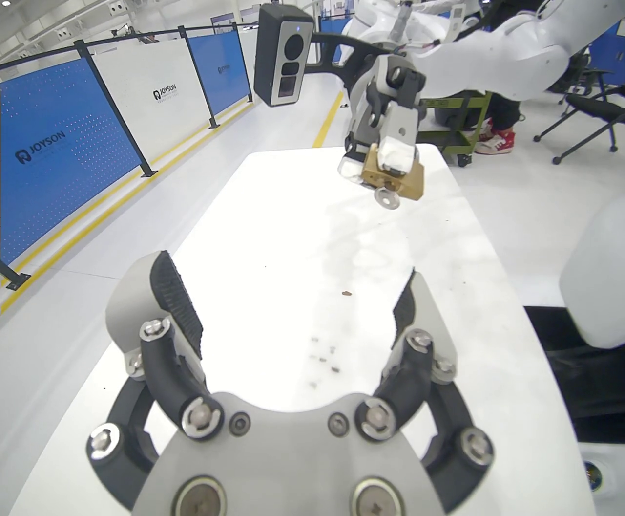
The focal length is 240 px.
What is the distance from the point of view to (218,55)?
311.4 cm

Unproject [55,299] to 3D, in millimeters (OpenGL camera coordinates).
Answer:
(-1413, -228, -1287)

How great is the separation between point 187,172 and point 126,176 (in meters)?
0.573

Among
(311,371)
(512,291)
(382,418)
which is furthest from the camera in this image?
(512,291)

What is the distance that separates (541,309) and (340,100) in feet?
13.077

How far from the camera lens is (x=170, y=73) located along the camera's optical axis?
2.434 m

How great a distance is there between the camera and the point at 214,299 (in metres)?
0.381

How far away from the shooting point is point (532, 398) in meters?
0.230

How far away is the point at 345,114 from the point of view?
119.09 inches

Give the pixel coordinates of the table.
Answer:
[274,204]

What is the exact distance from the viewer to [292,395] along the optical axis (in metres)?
0.267

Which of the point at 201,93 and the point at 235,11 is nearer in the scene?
the point at 201,93

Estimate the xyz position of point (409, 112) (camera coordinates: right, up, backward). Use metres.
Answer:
(0.079, 0.102, -0.156)

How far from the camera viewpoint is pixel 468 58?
0.927 feet

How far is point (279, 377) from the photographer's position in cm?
28.2

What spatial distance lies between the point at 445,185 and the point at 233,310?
535 mm

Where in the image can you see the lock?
[413,182]

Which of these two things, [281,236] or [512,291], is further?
[281,236]

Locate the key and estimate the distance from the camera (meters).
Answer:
[386, 199], 0.153 meters

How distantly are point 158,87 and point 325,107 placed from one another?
218.0 centimetres
